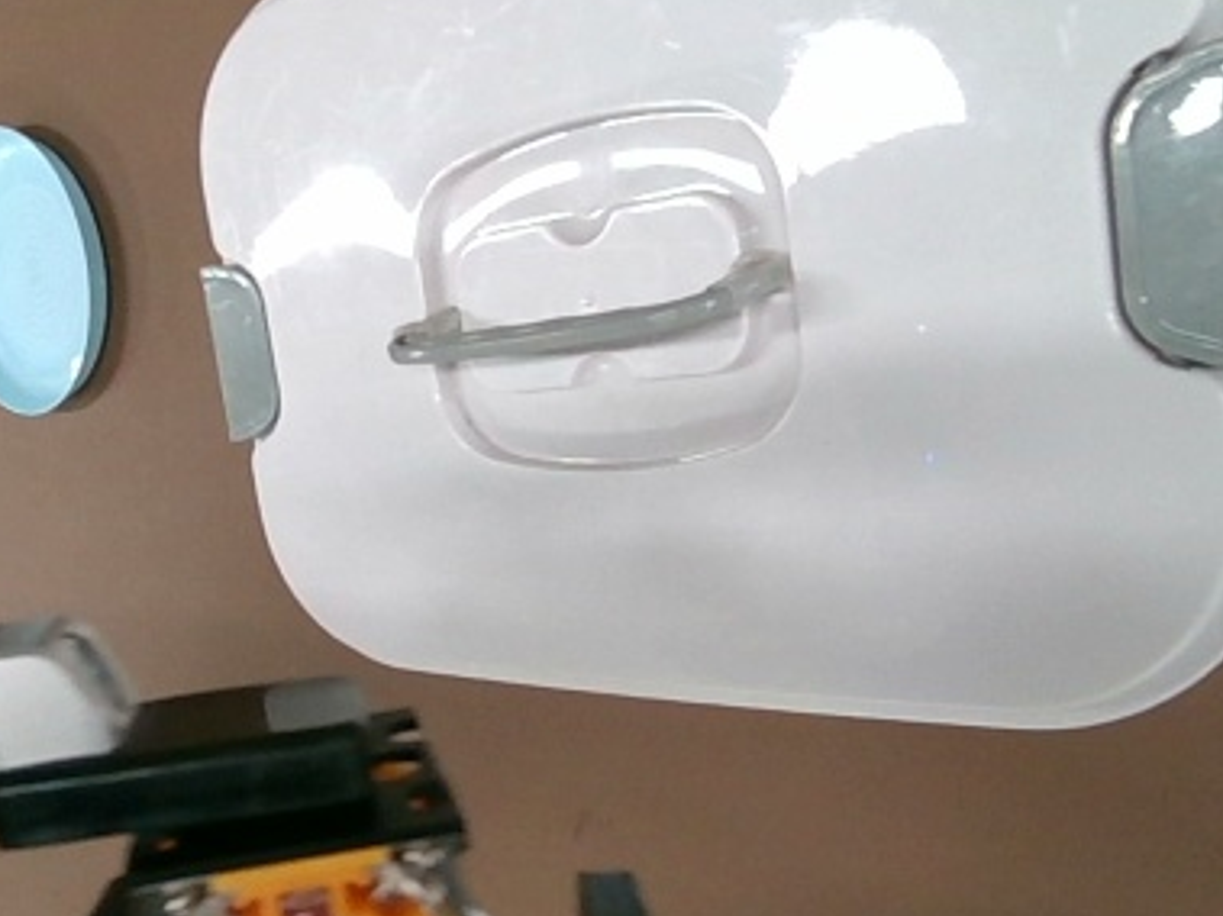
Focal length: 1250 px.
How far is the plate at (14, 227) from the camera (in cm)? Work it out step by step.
Real span ~ 18.4 cm
Opposite edges: (22, 133), (22, 414)
Apparent span = 414 - 133 = 281 px
Distance from the camera = focal length * real span / apparent span = 1250 * 18.4 / 281 = 81.9 cm
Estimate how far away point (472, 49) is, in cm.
36.5
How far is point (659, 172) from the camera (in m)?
0.336
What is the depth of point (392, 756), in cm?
12.9
